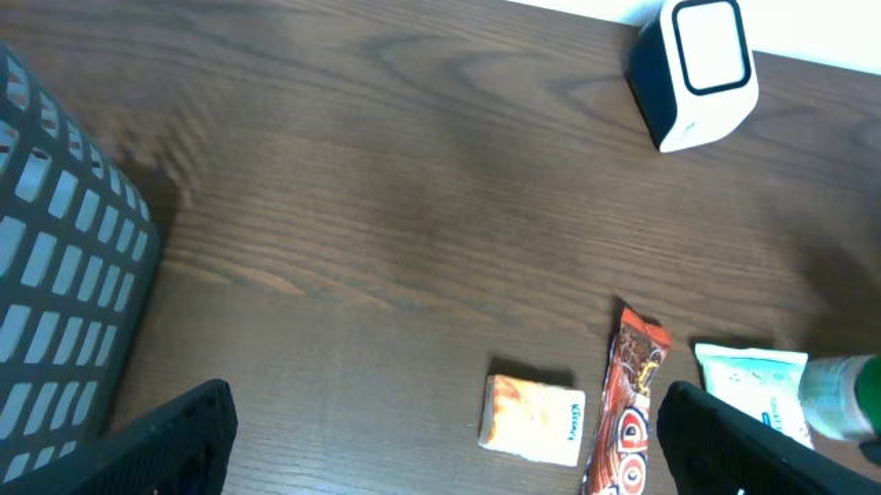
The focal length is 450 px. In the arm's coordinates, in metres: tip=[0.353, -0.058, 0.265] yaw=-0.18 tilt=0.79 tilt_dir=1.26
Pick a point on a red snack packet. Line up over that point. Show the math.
Red snack packet: at (640, 344)
Going straight down, the gripper lands at: (396, 401)
Error right in the image ≈ 0.192 m
Error up in the image ≈ 0.044 m
Image right, in the arm's axes = (cos(yaw), sin(yaw)) = (cos(-0.18), sin(-0.18)) = (0.984, -0.179)
Image up, in the arm's axes = (-sin(yaw), cos(yaw)) = (0.179, 0.984)
Move = error right × image right + error up × image up = 0.192 × (0.984, -0.179) + 0.044 × (0.179, 0.984) = (0.197, 0.009) m
New position = tip + move = (0.353, -0.058) + (0.197, 0.009) = (0.550, -0.049) m
Distance to move = √(0.197² + 0.009²) = 0.197 m
Lined up already (within 0.02 m)? 0.197 ≥ 0.02, so no
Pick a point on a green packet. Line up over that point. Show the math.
Green packet: at (750, 376)
Going straight down, the gripper lands at: (396, 401)
Error right in the image ≈ 0.287 m
Error up in the image ≈ 0.021 m
Image right, in the arm's axes = (cos(yaw), sin(yaw)) = (cos(-0.18), sin(-0.18)) = (0.984, -0.179)
Image up, in the arm's axes = (-sin(yaw), cos(yaw)) = (0.179, 0.984)
Move = error right × image right + error up × image up = 0.287 × (0.984, -0.179) + 0.021 × (0.179, 0.984) = (0.286, -0.031) m
New position = tip + move = (0.353, -0.058) + (0.286, -0.031) = (0.639, -0.089) m
Distance to move = √(0.286² + (-0.031)²) = 0.288 m
Lined up already (within 0.02 m)? 0.288 ≥ 0.02, so no
